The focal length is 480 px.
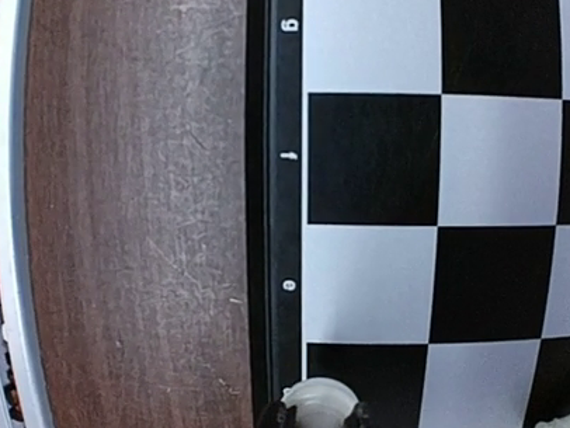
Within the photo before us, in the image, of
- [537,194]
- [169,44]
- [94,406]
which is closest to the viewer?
[537,194]

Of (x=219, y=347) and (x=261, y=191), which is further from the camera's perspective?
(x=219, y=347)

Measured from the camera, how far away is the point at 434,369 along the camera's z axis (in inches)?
4.66

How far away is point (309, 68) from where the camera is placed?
0.107 meters

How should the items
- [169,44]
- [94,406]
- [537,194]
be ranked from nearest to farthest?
[537,194], [169,44], [94,406]

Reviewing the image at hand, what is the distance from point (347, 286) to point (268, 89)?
2.03 inches

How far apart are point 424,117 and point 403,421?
0.083 meters

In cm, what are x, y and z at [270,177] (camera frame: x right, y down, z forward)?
(-0.4, -0.9, 11.4)

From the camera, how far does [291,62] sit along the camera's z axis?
108 millimetres

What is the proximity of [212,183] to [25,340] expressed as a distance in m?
0.096

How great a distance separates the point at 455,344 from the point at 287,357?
0.044 metres

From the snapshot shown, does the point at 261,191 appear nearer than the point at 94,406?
Yes

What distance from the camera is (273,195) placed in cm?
11.5

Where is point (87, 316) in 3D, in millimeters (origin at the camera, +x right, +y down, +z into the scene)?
(-66, 35, 149)

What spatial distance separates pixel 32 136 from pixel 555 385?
0.576ft

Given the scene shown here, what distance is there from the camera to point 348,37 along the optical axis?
105 mm

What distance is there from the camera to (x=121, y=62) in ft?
0.427

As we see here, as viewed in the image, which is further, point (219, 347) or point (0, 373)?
point (0, 373)

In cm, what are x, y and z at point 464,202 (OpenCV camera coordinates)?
(4.3, -0.2, 10.9)

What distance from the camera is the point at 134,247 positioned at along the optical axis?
5.54 inches

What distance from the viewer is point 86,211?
0.141 m

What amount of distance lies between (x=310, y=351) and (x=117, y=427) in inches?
3.47

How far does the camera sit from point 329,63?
0.349 ft
